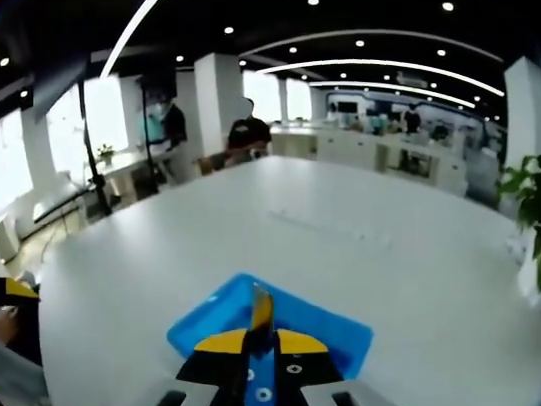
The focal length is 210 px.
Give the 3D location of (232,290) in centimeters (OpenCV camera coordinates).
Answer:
(-4.5, 10.4, 23.3)

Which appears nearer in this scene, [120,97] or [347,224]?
[347,224]

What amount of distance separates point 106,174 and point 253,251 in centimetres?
196.1

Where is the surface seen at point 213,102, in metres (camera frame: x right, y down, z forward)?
(-1.001, -1.848, 3.433)

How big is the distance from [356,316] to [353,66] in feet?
18.856

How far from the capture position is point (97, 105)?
8.548ft

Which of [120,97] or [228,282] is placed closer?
[228,282]

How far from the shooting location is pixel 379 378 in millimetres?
144

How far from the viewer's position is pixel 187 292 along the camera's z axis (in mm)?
279

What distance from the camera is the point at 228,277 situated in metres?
0.311

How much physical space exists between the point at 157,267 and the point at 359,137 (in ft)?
8.027

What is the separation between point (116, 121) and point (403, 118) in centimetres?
606.5

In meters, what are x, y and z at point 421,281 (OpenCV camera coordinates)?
(0.254, 0.122, 0.268)

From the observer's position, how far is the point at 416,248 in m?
0.350

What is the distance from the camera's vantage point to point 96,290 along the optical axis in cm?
26.1

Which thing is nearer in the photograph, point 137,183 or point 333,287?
point 333,287

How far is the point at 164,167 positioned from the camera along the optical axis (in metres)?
2.047

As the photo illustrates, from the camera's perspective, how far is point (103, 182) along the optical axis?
0.712m

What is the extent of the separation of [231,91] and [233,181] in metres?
3.486

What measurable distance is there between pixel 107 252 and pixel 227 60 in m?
4.046

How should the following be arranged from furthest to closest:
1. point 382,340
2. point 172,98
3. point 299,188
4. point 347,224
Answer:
point 172,98 → point 299,188 → point 347,224 → point 382,340

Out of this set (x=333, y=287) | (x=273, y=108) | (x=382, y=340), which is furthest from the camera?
(x=273, y=108)

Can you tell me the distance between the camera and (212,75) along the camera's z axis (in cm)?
319.9
